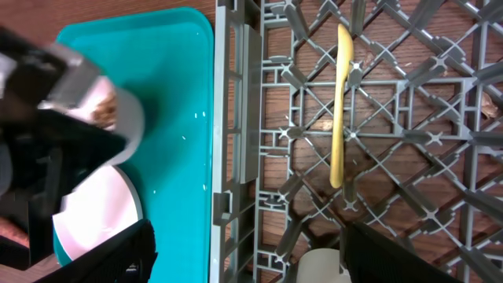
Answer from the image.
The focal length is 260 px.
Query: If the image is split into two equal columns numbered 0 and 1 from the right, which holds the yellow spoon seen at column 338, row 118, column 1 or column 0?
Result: Column 0
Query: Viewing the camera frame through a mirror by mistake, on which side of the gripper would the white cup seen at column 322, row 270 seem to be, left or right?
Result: Left
